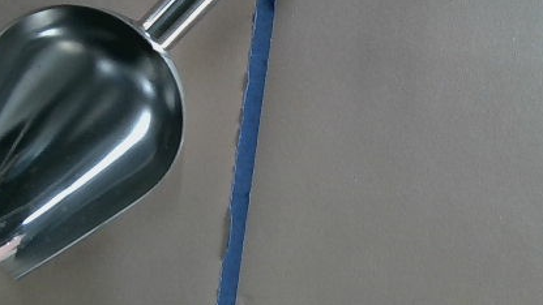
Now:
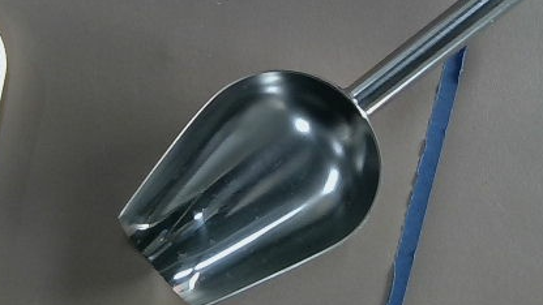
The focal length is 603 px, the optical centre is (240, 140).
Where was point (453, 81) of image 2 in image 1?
[269, 8]
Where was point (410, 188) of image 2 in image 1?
[237, 125]
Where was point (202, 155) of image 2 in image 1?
out of view
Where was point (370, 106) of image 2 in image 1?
[165, 38]
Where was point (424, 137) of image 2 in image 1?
[246, 70]
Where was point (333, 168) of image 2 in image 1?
[145, 109]
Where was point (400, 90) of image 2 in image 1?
[195, 16]
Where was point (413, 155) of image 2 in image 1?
[236, 91]
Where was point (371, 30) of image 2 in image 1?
out of view
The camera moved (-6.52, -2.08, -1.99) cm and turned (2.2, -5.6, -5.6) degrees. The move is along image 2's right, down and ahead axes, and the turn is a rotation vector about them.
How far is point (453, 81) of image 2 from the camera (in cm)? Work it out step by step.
Match in image 1: (269, 8)
Lens distortion: small
Corrected for the turn = (269, 8) rotated by (-2.2, 5.6, 5.6) degrees = (340, 37)
Shift in x = 340 - 453 = -113 px
Pixels from centre = 340 - 240 = 100 px
Depth = (focal length · move right - pixels from centre · move ahead) / shift = (603 · (-6.52) - 100 · (-1.99)) / (-113) = (-3931.56 - (-199)) / (-113) = -3732.56 / (-113) = 33.0 cm
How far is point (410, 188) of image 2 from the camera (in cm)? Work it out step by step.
Match in image 1: (237, 125)
Lens distortion: small
Corrected for the turn = (237, 125) rotated by (-2.2, 5.6, 5.6) degrees = (296, 151)
Shift in x = 296 - 410 = -114 px
Pixels from centre = 296 - 240 = 56 px
Depth = (focal length · move right - pixels from centre · move ahead) / shift = (603 · (-6.52) - 56 · (-1.99)) / (-114) = (-3931.56 - (-111.44)) / (-114) = -3820.12 / (-114) = 33.5 cm
